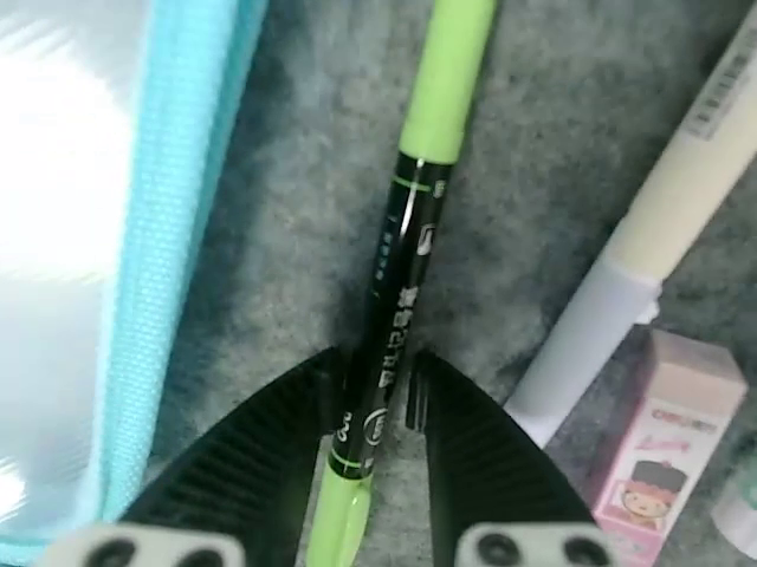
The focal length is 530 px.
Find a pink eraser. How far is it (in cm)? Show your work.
Location: (655, 454)
Edge pixels: (620, 435), (704, 469)
Span in the image = √((704 − 620)² + (469 − 435)²) = 91 px
Actual span ≈ 1.7 cm
Distance = focal length × actual span / span in the image = 530 × 1.7 / 91 = 9.9 cm
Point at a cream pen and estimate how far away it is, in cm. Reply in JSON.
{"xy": [664, 223], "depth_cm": 8.8}
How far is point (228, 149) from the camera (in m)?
0.10
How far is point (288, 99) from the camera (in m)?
0.09
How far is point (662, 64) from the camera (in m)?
0.09
